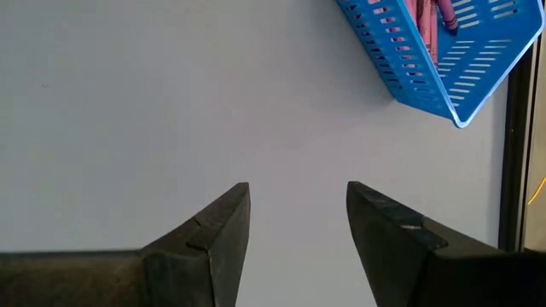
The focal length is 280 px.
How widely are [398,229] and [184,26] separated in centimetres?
15.2

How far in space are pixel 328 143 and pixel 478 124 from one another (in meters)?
0.19

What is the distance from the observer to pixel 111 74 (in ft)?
0.48

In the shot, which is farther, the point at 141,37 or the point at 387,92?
the point at 387,92

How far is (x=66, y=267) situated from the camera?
3.5 centimetres

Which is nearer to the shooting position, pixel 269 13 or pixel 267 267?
pixel 269 13

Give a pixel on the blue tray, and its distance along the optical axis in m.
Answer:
(444, 59), 0.236 m

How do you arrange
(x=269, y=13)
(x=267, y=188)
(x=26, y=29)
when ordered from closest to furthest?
(x=26, y=29) → (x=269, y=13) → (x=267, y=188)

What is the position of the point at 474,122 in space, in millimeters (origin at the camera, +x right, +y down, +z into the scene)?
(209, -31, 284)

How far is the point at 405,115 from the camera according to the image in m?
0.24

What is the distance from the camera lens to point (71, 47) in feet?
0.46

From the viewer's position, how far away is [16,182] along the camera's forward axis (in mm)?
139

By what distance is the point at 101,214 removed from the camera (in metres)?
0.16

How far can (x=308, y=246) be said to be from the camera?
0.22 metres

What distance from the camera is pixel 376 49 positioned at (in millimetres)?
198

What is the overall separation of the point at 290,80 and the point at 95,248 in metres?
0.16

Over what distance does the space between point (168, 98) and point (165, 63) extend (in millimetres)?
20

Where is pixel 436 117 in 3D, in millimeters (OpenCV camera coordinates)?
(154, -33, 258)
